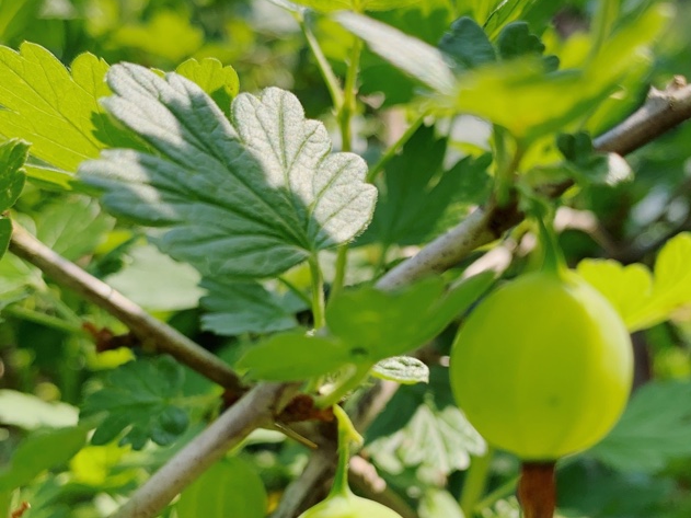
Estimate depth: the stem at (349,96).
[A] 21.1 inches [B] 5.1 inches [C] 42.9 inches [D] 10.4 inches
[B] 5.1 inches
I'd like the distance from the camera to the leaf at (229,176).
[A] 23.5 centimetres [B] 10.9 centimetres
[B] 10.9 centimetres
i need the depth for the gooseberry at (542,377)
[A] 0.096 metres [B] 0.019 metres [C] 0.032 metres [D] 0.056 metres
[A] 0.096 metres
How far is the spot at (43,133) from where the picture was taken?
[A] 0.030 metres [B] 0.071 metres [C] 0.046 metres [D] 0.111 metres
[D] 0.111 metres
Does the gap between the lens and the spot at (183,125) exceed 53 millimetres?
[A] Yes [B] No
[A] Yes
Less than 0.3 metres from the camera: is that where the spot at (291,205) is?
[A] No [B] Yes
[B] Yes
